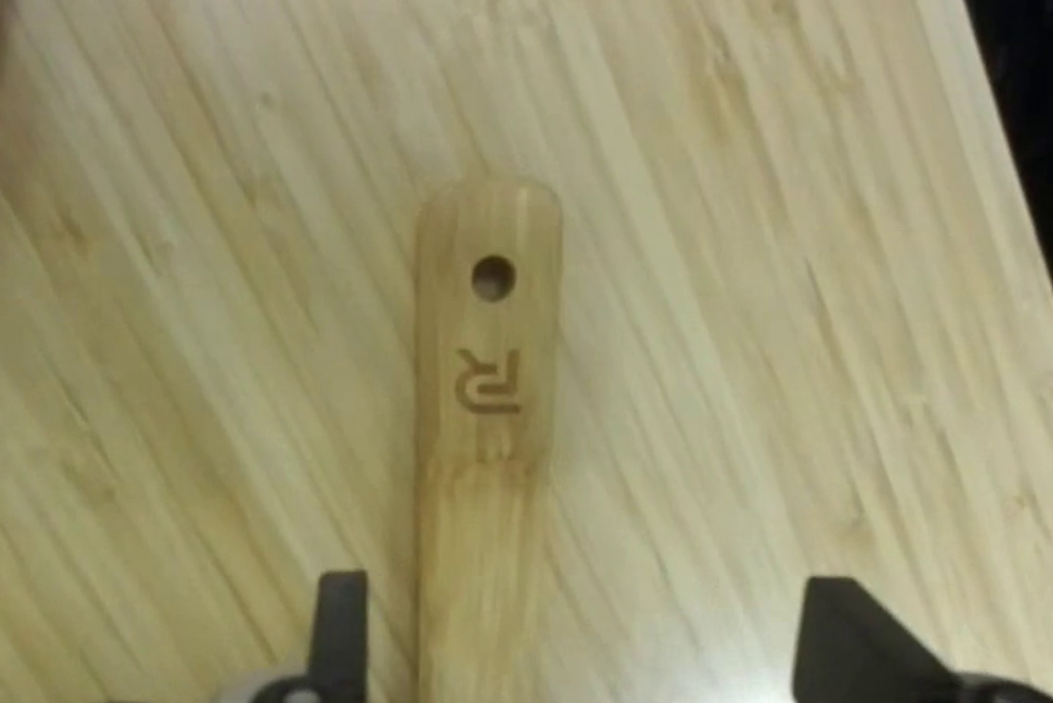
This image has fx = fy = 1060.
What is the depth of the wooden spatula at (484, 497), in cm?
19.9
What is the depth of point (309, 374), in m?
0.20
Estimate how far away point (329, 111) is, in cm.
18.7
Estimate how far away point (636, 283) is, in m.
0.20
